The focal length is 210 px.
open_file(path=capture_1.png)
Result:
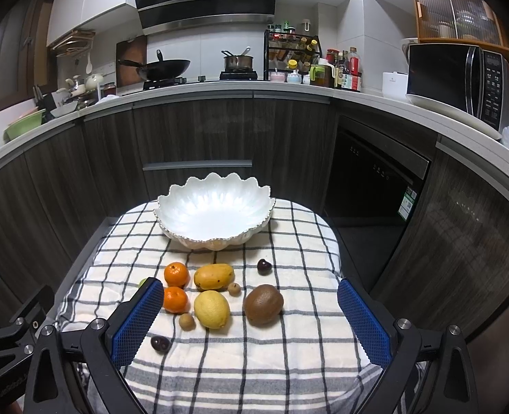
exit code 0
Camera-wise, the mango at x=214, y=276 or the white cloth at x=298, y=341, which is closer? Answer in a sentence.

The white cloth is closer.

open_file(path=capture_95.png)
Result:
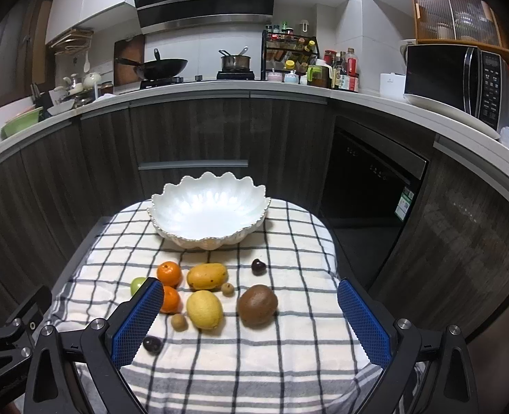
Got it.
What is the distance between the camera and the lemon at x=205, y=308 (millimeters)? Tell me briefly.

Maybe 267 mm.

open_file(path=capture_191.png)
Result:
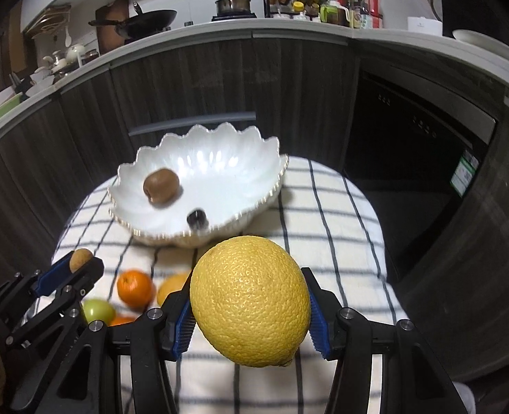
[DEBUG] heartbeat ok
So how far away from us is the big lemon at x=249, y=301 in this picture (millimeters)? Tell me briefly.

70 mm from the camera.

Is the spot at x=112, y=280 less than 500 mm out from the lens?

Yep

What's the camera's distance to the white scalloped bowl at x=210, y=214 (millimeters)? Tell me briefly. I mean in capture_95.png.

541 mm or so.

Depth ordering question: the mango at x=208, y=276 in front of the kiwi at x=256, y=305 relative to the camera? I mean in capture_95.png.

Nope

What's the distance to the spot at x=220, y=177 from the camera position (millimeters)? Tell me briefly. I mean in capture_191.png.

384 mm or so.

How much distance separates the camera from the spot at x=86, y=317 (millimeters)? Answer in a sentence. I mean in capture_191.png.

It's about 156 mm away.

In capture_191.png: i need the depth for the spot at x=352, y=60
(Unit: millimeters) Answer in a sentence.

The camera is 614 mm from the spot at x=352, y=60.

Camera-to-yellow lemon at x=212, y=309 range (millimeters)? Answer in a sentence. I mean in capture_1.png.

It's about 275 mm away.

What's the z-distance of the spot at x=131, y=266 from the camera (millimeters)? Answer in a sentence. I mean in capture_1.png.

It's roughly 388 mm from the lens.

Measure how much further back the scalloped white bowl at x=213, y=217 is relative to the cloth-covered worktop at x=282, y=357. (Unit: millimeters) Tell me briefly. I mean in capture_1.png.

Approximately 289 mm.

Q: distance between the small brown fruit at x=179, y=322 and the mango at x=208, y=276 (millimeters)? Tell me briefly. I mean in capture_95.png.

Looks like 96 mm.

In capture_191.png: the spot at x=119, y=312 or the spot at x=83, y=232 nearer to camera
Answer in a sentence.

The spot at x=119, y=312 is closer.

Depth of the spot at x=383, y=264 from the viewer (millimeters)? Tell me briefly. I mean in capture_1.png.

Roughly 574 mm from the viewpoint.

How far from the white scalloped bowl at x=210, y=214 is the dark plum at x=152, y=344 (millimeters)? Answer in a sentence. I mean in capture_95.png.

I'd say 360 mm.

